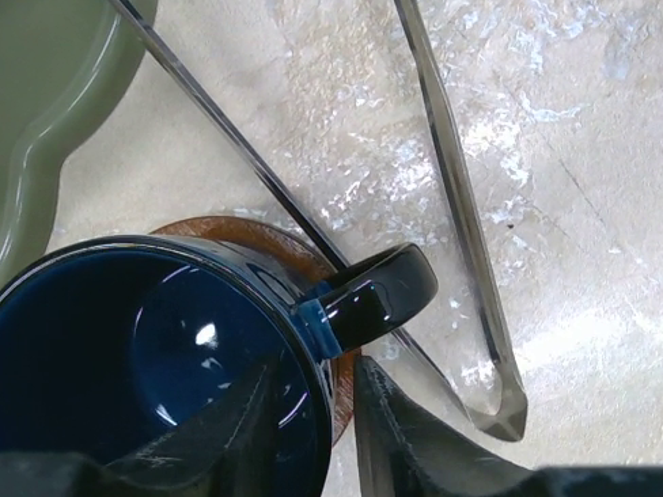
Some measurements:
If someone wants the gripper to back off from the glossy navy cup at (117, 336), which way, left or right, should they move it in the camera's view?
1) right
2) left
1

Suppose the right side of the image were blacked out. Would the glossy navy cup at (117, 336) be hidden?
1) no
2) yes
1

